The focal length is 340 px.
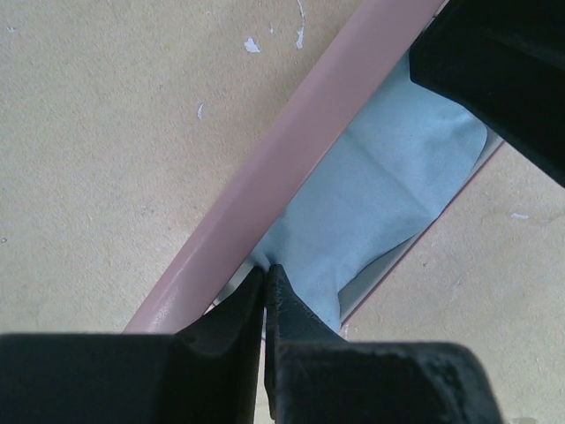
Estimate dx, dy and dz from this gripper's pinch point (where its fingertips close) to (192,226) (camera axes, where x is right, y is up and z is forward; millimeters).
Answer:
(-38, 19, 22)

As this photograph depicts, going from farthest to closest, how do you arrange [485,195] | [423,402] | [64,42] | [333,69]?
1. [485,195]
2. [64,42]
3. [333,69]
4. [423,402]

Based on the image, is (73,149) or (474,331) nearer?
(73,149)

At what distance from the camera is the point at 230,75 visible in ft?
0.508

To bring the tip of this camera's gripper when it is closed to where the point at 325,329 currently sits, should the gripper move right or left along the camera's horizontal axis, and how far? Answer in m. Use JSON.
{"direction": "right", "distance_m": 0.017}

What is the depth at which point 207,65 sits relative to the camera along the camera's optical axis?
15.4 cm

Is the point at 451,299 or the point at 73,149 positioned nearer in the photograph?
the point at 73,149

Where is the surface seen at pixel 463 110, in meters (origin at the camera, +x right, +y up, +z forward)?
(0.080, 0.047, 0.154)

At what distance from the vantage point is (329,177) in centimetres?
15.6

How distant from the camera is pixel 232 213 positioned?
88 mm

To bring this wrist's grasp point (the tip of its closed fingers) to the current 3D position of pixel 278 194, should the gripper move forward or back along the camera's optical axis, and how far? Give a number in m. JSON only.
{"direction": "back", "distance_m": 0.060}

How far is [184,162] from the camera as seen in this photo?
163 millimetres

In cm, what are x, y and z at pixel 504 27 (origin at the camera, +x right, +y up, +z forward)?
(6.1, 5.2, 9.4)

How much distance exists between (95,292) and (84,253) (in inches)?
0.85

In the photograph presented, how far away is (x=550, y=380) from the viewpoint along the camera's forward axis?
0.199m

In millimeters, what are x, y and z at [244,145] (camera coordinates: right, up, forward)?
(-20, 33, 162)

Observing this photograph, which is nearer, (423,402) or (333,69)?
(423,402)

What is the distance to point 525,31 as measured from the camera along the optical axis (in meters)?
0.089

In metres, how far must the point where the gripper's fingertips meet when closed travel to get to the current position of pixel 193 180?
0.058

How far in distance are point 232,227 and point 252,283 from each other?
0.112 feet

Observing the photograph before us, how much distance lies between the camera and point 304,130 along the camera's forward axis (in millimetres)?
85

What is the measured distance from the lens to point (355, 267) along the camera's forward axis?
0.172 meters

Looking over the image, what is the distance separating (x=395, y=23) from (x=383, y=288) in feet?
0.439

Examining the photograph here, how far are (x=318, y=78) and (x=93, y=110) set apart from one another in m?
0.123

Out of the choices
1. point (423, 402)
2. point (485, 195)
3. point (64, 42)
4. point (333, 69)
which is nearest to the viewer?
point (423, 402)

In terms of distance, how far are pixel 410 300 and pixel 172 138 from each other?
147 millimetres
